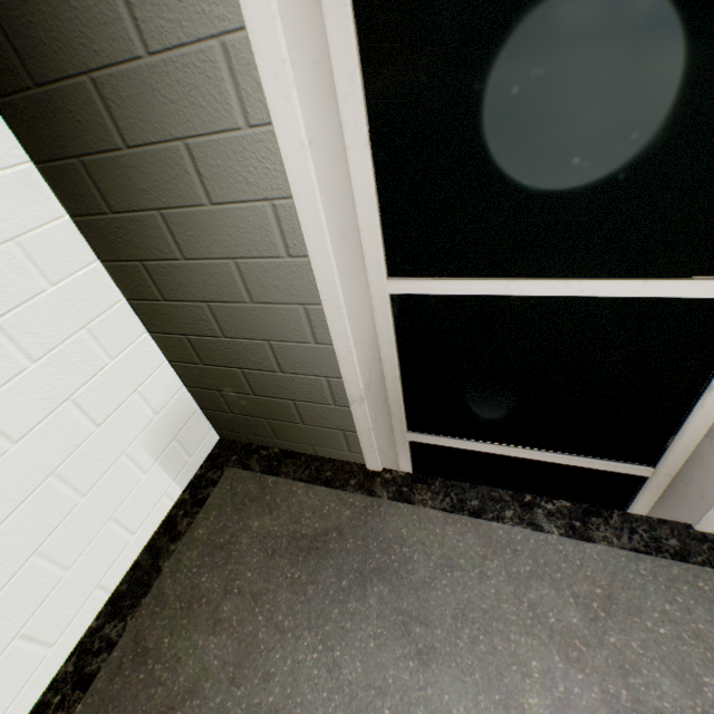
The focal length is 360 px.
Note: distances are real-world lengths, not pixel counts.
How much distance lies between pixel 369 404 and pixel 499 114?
998 mm

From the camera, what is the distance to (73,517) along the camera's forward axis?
1314 mm

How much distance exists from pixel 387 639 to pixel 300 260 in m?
1.28

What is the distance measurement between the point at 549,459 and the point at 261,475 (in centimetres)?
135

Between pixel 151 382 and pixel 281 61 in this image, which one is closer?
pixel 281 61

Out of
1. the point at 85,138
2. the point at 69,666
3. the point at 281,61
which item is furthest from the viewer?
the point at 69,666

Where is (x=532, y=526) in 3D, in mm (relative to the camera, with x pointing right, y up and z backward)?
(688, -662, -1397)

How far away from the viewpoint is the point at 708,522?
1248 millimetres

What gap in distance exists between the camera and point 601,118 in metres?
0.80

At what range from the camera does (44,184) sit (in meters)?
1.16

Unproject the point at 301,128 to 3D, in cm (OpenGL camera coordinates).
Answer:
(-12, 51, -80)

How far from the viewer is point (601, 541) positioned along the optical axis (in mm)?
1317

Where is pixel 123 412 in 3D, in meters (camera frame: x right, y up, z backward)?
(-0.96, -0.23, -1.47)

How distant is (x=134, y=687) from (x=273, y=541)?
61 cm

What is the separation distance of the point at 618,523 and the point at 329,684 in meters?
1.18

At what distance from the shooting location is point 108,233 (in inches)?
48.4

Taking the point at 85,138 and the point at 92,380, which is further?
the point at 92,380

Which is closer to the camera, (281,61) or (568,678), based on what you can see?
(281,61)

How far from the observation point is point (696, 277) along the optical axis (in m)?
0.95

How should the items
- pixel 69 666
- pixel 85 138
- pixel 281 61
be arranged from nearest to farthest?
pixel 281 61 → pixel 85 138 → pixel 69 666

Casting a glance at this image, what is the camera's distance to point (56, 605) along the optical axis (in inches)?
50.5

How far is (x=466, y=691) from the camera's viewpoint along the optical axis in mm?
1080

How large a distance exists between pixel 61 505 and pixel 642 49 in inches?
81.3
